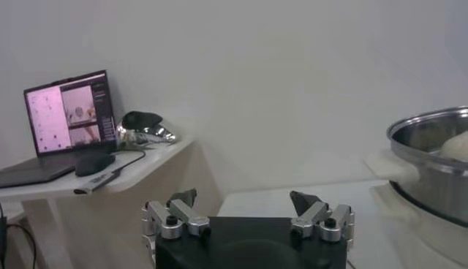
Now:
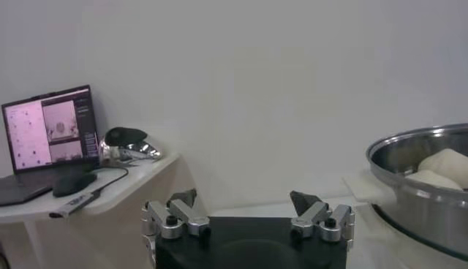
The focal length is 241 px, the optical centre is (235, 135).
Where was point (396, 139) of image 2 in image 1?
[419, 119]
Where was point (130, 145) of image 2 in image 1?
[146, 129]
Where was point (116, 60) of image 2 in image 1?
[131, 44]
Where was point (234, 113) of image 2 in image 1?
[248, 97]
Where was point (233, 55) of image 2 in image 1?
[248, 37]
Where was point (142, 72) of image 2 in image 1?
[156, 56]
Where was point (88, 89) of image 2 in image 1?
[105, 74]
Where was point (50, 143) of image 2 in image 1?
[70, 127]
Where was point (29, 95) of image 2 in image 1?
[48, 80]
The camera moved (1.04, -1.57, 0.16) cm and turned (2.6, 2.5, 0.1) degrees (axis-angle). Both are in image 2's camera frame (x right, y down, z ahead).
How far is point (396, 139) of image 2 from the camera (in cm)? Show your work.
Same point in image 1: (419, 119)
Lens distortion: small
Corrected for the turn = (419, 119) rotated by (-2.6, -2.5, -0.1) degrees = (403, 130)
Disparity in y = 130 - 139 = -9 px, too small to triangulate
Depth by eye ≈ 42.1 cm
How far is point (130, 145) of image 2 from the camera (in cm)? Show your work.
Same point in image 1: (146, 129)
Lens distortion: small
Corrected for the turn = (146, 129) rotated by (-2.6, -2.5, -0.1) degrees = (134, 140)
Disparity in y = 140 - 145 = -5 px, too small to triangulate
Depth by eye ≈ 67.5 cm
